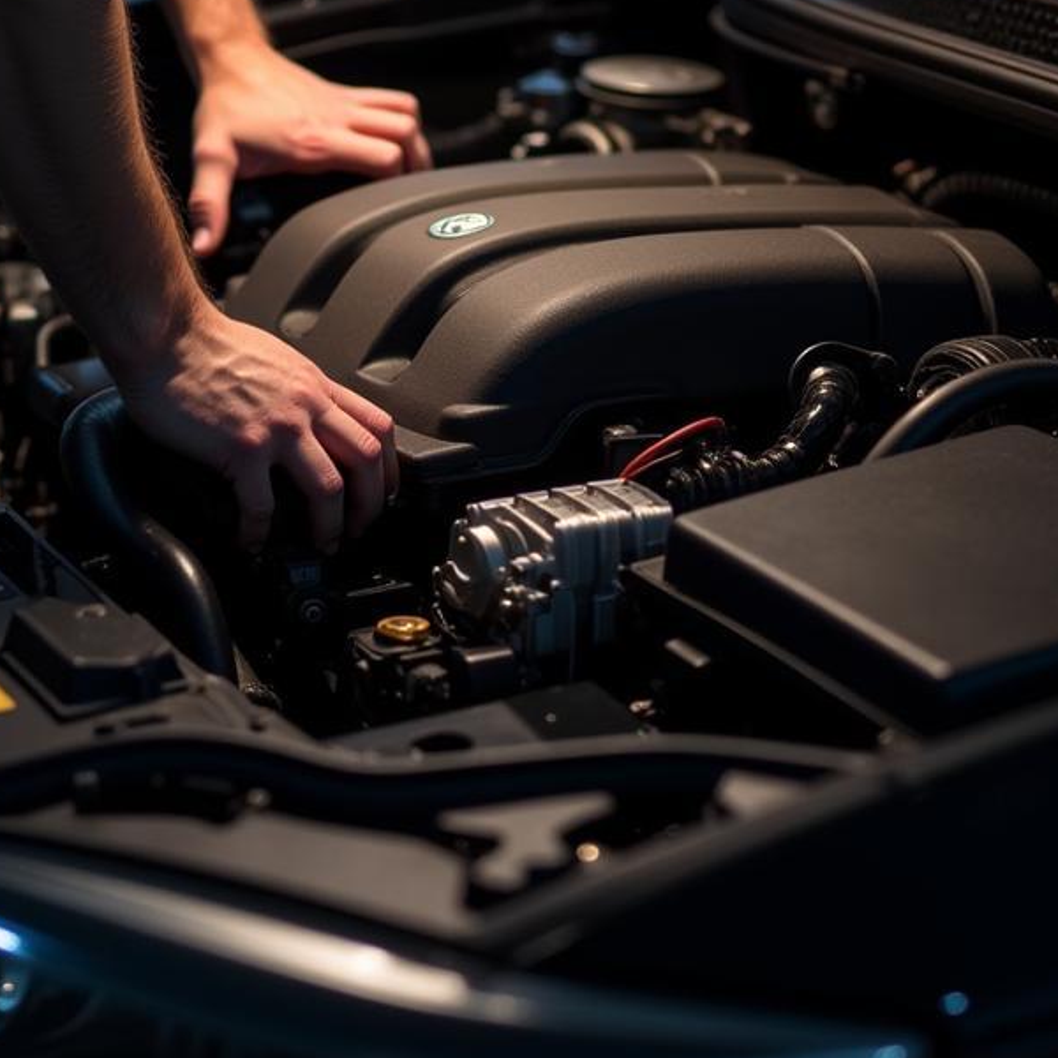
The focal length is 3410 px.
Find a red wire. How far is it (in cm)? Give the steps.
Pixel: (669, 445)
Opposite edges: (619, 473), (725, 420)
Span in the image = √((725 − 619)² + (473 − 420)²) = 119 px
True span ≈ 6.9 cm
Depth = focal length × true span ÷ span in the image = 3410 × 6.9 ÷ 119 = 197.7 cm
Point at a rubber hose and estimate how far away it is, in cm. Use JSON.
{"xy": [1016, 392], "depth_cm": 190.5}
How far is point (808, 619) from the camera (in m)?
1.694
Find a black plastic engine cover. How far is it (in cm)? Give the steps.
Pixel: (612, 297)
Opposite edges: (244, 318), (1032, 268)
Span in the image = √((1032 − 244)² + (318 − 268)²) = 790 px
True span ≈ 48.1 cm
Depth = focal length × true span ÷ span in the image = 3410 × 48.1 ÷ 790 = 207.6 cm
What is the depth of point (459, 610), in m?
1.880
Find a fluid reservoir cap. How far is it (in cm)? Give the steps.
Pixel: (651, 81)
Opposite edges: (577, 80), (725, 85)
Span in the image = √((725 − 577)² + (85 − 80)²) = 148 px
True span ≈ 11.0 cm
Depth = focal length × true span ÷ span in the image = 3410 × 11.0 ÷ 148 = 253.4 cm
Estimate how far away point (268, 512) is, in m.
1.951
